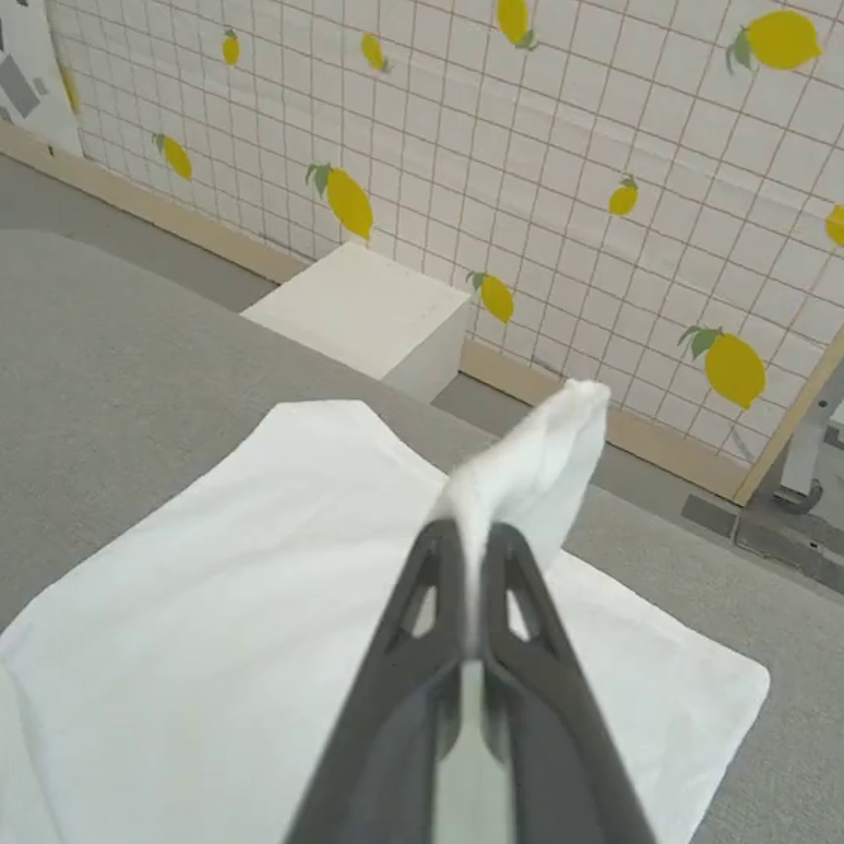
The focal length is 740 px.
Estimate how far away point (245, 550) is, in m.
0.434
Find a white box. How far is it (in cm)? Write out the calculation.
Pixel: (379, 316)
Opposite edges: (295, 276), (460, 354)
Size in the image = sqrt((460 - 295)**2 + (354 - 276)**2) = 183 px
Actual size ~ 26.0 cm
Distance = focal length * actual size / size in the image = 740 * 26.0 / 183 = 105.1 cm
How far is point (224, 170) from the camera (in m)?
1.164
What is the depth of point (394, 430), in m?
0.539
